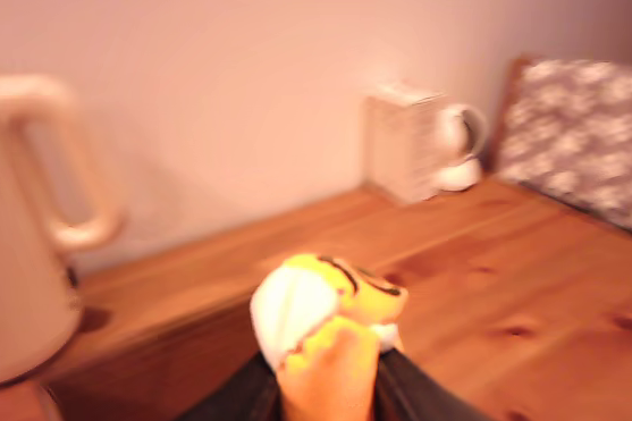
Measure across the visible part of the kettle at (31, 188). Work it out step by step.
Physical size ≈ 26.0 cm
Endpoints: (30, 368), (32, 74)
Size in the image = √((32 − 30)² + (368 − 74)²) = 294 px
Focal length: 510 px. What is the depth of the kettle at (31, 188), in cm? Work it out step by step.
Depth = focal length × physical size ÷ size in the image = 510 × 26.0 ÷ 294 = 45.1 cm
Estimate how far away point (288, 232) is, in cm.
68.9
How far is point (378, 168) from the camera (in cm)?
75.4
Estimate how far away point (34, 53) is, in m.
0.489
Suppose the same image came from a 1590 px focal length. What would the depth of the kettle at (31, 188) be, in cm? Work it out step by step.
Depth = focal length × physical size ÷ size in the image = 1590 × 26.0 ÷ 294 = 140.6 cm
